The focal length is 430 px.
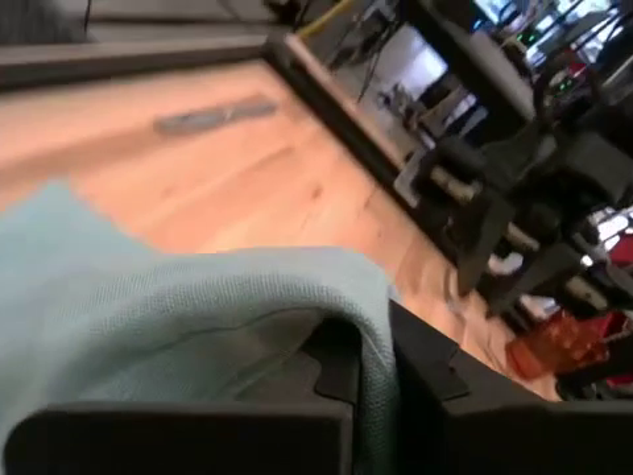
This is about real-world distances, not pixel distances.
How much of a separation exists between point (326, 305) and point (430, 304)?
20.44 inches

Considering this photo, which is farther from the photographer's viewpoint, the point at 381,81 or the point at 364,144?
the point at 381,81

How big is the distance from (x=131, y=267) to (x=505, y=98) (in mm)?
839

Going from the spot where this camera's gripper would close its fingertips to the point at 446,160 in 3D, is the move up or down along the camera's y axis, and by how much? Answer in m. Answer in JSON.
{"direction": "up", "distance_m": 0.082}

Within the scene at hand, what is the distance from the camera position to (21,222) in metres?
0.29

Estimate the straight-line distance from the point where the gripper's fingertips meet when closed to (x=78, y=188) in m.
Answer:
0.30

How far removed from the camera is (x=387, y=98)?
3.32m

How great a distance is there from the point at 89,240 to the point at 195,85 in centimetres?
27.4

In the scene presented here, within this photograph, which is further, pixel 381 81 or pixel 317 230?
pixel 381 81

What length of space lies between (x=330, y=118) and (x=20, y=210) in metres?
0.49

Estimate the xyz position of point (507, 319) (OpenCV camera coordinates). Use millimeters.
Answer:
(314, 136, 693)

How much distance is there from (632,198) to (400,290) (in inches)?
11.30

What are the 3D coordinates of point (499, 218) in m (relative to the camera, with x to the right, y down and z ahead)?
(0.140, -0.015, 0.323)

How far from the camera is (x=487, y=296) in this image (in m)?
0.68

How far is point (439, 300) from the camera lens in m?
0.60

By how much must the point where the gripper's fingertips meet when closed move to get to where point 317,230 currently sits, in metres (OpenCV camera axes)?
(-0.011, -0.029, 0.395)

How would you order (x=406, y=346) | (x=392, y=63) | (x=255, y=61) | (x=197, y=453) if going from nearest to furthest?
(x=197, y=453)
(x=406, y=346)
(x=255, y=61)
(x=392, y=63)

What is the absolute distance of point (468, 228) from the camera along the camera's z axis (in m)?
0.34

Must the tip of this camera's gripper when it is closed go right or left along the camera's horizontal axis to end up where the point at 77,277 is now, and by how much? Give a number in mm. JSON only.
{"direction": "left", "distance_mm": 170}

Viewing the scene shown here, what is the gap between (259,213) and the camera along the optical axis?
45.3 cm

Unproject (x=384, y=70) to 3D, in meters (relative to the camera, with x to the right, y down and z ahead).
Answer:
(0.541, -1.324, 3.389)

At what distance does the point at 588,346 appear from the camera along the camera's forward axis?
58.0 cm

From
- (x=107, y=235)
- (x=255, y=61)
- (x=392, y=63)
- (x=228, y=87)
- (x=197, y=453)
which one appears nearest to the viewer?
(x=197, y=453)

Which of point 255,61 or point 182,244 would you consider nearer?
point 182,244

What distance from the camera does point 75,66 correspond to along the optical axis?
0.38 meters

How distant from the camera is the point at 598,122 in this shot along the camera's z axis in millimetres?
333
